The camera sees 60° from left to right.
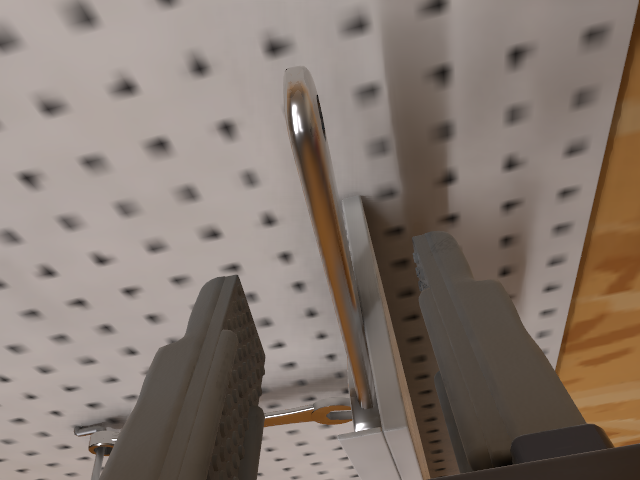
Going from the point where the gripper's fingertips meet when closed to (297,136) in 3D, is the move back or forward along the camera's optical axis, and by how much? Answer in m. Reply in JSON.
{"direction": "back", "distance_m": 0.027}

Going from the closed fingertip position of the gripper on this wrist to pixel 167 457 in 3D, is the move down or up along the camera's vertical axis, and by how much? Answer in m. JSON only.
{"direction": "down", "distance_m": 0.019}

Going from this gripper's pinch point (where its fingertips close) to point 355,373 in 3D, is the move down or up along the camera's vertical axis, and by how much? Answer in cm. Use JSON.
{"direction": "down", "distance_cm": 3.4}

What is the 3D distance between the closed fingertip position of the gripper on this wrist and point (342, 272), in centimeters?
1.3

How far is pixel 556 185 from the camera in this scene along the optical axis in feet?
0.78

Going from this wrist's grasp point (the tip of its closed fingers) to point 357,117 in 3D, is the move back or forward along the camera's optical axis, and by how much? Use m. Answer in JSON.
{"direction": "forward", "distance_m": 0.046}

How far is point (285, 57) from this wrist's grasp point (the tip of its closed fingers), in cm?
8.0

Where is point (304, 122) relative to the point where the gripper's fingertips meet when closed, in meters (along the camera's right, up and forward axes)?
(-0.008, 0.042, -0.028)

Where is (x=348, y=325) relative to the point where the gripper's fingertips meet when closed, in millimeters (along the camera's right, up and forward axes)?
(5, -12, 32)

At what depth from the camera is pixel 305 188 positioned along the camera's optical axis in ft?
0.45

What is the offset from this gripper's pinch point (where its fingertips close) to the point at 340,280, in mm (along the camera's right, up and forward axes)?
(2, 4, 14)

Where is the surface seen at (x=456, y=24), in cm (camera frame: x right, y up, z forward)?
(4.3, 6.8, 17.5)

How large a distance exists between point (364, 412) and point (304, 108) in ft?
0.46

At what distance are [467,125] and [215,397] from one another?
14.6cm

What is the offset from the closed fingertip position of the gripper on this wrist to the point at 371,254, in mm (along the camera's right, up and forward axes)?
(15, 11, 56)

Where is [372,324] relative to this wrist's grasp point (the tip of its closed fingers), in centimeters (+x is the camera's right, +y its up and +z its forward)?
(1.4, -1.3, 3.8)

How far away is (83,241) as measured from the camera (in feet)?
0.77

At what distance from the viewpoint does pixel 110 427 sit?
1.231 feet

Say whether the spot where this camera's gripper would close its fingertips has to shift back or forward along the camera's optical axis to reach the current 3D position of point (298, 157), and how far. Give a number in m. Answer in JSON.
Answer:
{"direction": "back", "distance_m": 0.022}

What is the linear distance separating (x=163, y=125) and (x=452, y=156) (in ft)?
0.36
